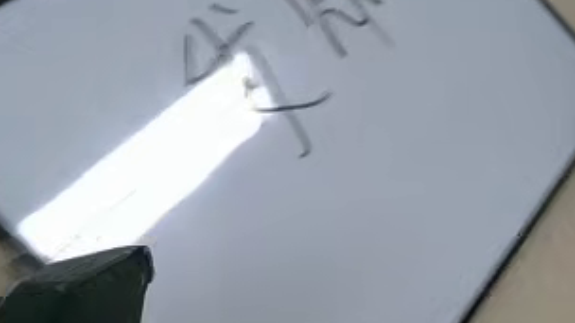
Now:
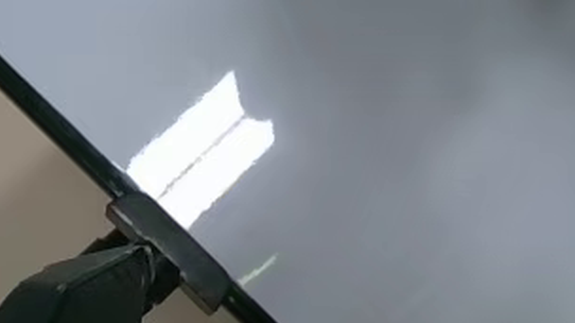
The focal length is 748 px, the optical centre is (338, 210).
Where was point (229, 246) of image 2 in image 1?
hidden
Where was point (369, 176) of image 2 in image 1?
[215, 246]
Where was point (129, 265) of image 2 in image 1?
on the gripper
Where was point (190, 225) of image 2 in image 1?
hidden
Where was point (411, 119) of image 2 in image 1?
[249, 205]
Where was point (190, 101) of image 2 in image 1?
[80, 185]
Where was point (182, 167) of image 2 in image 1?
[72, 234]
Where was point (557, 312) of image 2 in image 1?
out of view
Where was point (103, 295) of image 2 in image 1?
on the gripper
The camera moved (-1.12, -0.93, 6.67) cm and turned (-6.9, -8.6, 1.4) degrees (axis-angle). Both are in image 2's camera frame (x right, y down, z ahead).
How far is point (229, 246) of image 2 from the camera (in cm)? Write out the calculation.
In image 1: hidden, so can't triangulate
Depth by eye ≈ 17.3 cm
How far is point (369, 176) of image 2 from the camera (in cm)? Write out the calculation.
In image 1: (215, 246)
Lens distortion: small
With the camera's turn undone = (215, 246) rotated by (6.9, 8.6, -1.4) degrees = (328, 157)
Disparity in x = 328 − 369 = -41 px
Pixels from centre = 328 − 338 = -10 px
Depth = (focal length × move right − pixels from centre × move ahead) ÷ disparity = (748 × (-1.12) − (-10) × 6.67) ÷ (-41) = (-837.76 − (-66.7)) ÷ (-41) = -771.06 ÷ (-41) = 18.8 cm
